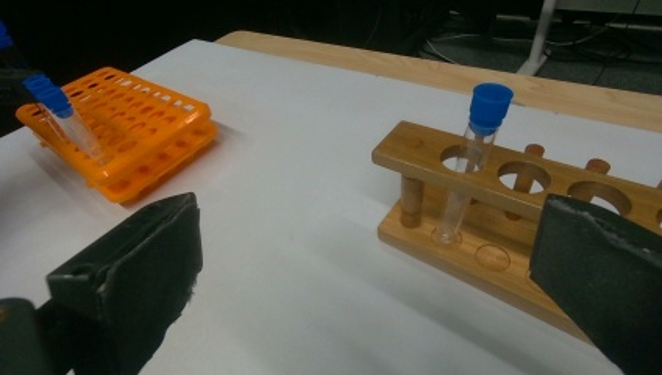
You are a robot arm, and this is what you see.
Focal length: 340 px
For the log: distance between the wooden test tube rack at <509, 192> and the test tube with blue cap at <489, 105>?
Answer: 4 centimetres
